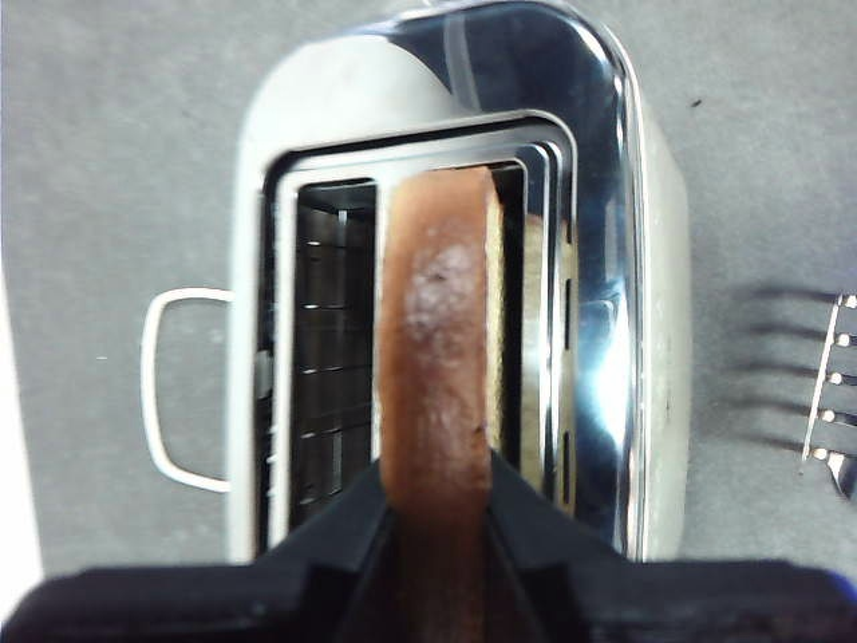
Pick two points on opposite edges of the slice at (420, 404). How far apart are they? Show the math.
True size: about 1.5 cm
Edges: (380, 404), (485, 405)
Size in pixels = sqrt((485 - 380)^2 + (405 - 404)^2) = 105 px
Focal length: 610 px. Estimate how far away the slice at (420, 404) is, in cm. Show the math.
Distance from the camera = focal length * true size / size in pixels = 610 * 1.5 / 105 = 8.7 cm
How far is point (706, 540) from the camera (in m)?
0.327
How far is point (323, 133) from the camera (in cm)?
21.7
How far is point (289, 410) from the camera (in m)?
0.231
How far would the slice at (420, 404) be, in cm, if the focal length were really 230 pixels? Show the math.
Distance from the camera = focal length * true size / size in pixels = 230 * 1.5 / 105 = 3.3 cm
